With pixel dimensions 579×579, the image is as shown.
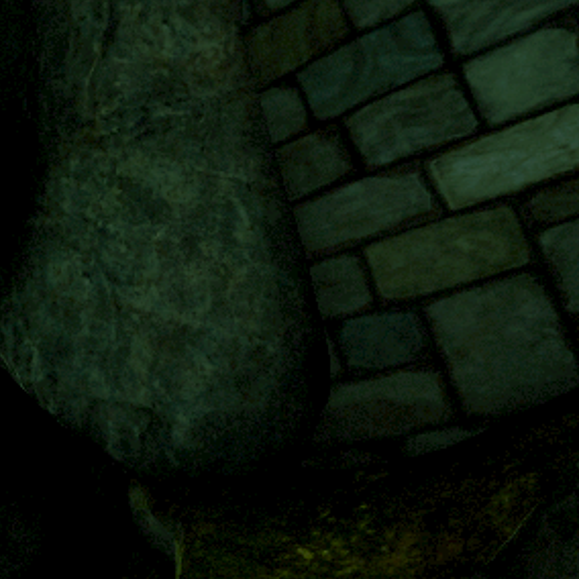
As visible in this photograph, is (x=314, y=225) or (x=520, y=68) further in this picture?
(x=314, y=225)

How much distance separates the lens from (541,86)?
415 centimetres

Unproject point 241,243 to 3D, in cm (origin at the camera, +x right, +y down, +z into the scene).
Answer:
(-37, -35, 479)

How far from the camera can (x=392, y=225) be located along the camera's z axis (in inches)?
181

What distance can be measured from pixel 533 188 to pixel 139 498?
3652 millimetres

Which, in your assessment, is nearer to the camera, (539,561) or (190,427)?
(539,561)

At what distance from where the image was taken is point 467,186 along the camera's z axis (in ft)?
14.4

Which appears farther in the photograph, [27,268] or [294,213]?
[27,268]

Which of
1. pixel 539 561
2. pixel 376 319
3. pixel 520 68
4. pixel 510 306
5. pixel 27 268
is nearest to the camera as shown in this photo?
pixel 539 561

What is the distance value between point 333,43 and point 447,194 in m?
1.27

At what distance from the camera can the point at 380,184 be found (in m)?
4.56

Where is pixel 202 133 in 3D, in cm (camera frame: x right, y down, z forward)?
(-65, -117, 473)

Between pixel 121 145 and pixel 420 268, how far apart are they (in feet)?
7.70

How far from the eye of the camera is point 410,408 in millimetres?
4796

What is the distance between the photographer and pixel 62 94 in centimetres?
481

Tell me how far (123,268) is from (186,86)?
4.83ft

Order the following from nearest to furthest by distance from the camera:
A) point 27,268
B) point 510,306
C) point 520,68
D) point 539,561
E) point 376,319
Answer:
point 539,561, point 520,68, point 510,306, point 376,319, point 27,268

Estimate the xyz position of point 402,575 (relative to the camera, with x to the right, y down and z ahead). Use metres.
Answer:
(0.53, 1.44, 3.78)

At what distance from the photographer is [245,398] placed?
495 centimetres

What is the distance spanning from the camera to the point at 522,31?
4111 millimetres

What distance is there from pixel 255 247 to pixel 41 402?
2.18 meters

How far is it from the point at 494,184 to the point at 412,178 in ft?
1.58

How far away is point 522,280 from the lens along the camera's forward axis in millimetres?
4408
